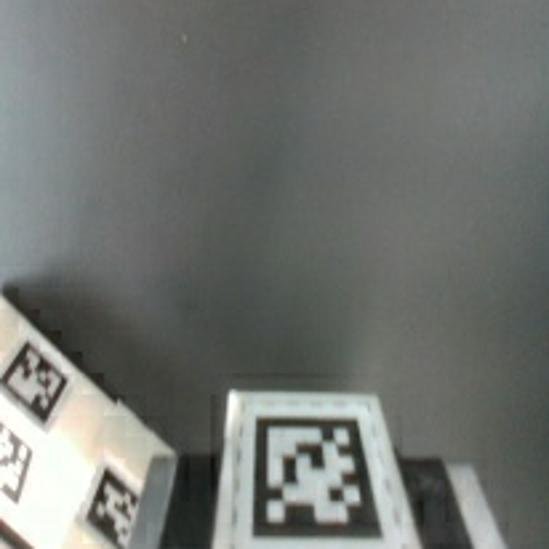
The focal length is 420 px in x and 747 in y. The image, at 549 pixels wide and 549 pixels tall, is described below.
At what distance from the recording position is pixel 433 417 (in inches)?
7.83

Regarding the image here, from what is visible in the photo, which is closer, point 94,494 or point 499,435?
point 94,494

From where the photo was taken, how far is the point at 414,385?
19.6 cm

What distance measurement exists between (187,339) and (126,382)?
0.103 ft

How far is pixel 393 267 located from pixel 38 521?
0.525ft

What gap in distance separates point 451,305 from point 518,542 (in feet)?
0.27

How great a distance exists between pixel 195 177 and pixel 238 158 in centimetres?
1.9

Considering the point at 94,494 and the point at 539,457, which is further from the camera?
the point at 539,457

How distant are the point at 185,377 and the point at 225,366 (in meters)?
0.02

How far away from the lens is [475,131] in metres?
0.18

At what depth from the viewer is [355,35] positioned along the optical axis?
0.17 meters

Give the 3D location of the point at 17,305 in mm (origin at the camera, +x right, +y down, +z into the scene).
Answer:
(-116, 8, 192)

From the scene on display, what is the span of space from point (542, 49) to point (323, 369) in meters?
0.12

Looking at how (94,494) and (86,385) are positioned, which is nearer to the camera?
(94,494)

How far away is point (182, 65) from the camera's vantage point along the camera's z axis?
0.574 ft

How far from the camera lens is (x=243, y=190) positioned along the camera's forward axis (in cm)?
18.3

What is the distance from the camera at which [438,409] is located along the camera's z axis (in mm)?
198

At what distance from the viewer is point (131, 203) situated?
185mm

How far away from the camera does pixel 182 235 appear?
187 millimetres

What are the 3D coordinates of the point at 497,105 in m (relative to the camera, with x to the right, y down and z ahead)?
(0.093, -0.040, 0.175)

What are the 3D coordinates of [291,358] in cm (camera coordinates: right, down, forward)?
(0.8, 2.2, 19.5)
